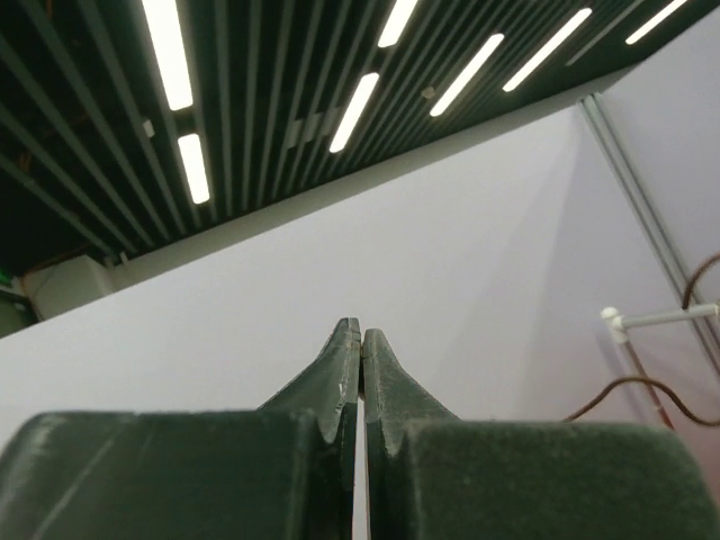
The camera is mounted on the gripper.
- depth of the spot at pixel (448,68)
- 343.8 cm
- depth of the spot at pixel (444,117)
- 419.9 cm
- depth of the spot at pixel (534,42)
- 364.1 cm
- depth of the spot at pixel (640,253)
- 91.9 cm
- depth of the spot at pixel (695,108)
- 78.1 cm
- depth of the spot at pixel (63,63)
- 182.0 cm
